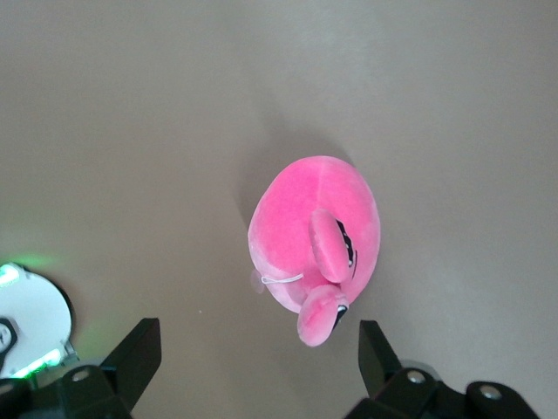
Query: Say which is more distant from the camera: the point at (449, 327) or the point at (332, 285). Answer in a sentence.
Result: Between the point at (332, 285) and the point at (449, 327), the one that lies farther from the camera is the point at (449, 327).
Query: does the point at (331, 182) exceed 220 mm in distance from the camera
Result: Yes
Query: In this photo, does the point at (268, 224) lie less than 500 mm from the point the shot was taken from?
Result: Yes
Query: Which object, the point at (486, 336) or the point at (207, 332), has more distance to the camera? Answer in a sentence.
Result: Given the point at (486, 336) and the point at (207, 332), the farther one from the lens is the point at (207, 332).
